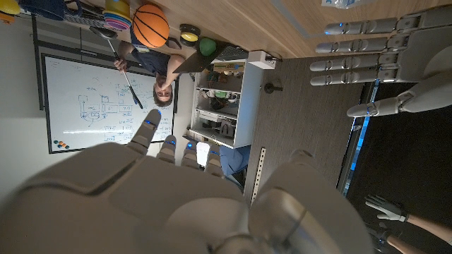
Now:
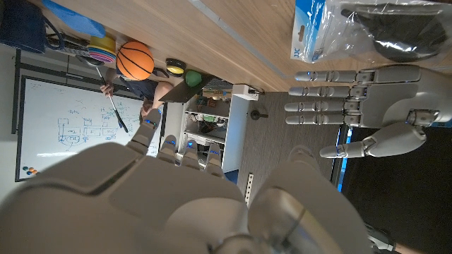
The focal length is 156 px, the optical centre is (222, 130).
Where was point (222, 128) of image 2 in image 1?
[234, 103]
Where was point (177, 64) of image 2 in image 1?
[191, 30]
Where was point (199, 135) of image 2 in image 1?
[211, 111]
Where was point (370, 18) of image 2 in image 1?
out of view
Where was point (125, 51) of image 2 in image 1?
[140, 15]
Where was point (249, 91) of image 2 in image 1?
[266, 58]
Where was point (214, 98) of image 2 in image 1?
[225, 73]
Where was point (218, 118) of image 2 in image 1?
[230, 93]
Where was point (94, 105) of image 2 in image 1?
[110, 82]
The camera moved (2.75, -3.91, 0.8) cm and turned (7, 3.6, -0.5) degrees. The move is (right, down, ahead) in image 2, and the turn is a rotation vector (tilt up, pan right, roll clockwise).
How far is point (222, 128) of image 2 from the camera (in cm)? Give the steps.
In image 1: (234, 103)
Lens distortion: small
Corrected for the turn = (234, 103) rotated by (-7, -3.6, 0.5) degrees = (224, 122)
Shift in y = 122 - 128 = -6 px, too small to triangulate
Depth ≈ 227.2 cm
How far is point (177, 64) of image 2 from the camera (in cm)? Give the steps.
In image 1: (191, 30)
Lens distortion: small, but non-square pixels can throw off triangulation
Depth ≈ 64.6 cm
